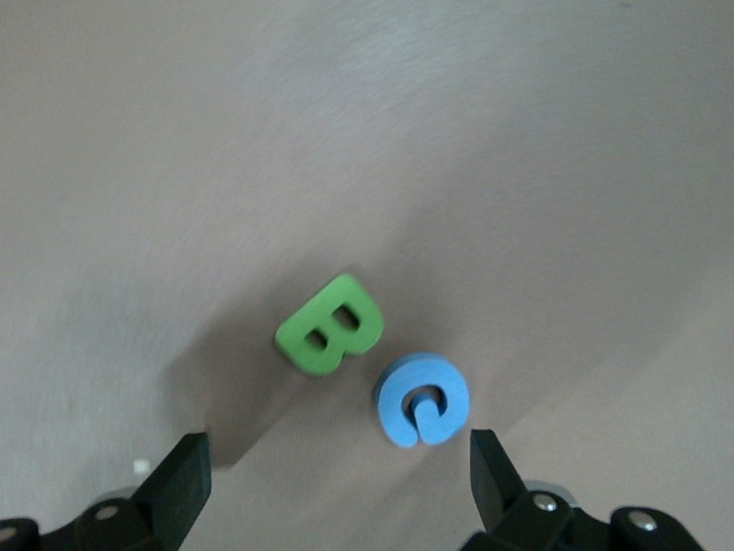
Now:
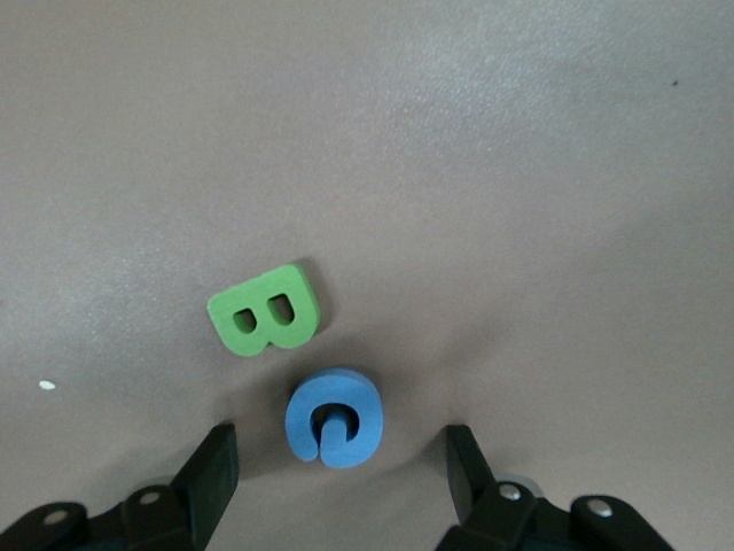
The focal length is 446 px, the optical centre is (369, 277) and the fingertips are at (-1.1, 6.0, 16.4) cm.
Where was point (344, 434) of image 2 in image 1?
[436, 411]
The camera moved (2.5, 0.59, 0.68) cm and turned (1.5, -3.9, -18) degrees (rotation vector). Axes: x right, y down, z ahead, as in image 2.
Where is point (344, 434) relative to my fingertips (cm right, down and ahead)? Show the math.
Match in image 1: (436, 411)
Lens distortion: small
Corrected for the turn = (436, 411) rotated by (-1.5, 3.9, 18) degrees = (420, 444)
Disparity in x = 420 - 344 = 76 px
Pixels from centre = 420 - 369 = 51 px
Depth = (focal length · move right - pixels from centre · move ahead) / disparity = (446 · 2.5 - 51 · 0.68) / 76 = (1115 - 34.68) / 76 = 1080.32 / 76 = 14.2 cm
Right of the camera = (x - centre x) · depth / focal length = (344 - 369) · 14.2 / 446 = -0.8 cm
Down from the camera = (y - centre y) · depth / focal length = (434 - 277) · 14.2 / 446 = 5.0 cm
Offset = (right, down, depth) - fingertips = (-0.8, 5.0, 14.2) - (-1.1, 6.0, 16.4) = (0.3, -1.0, -2.2) cm
Would closing now pinch that exact spot? maybe
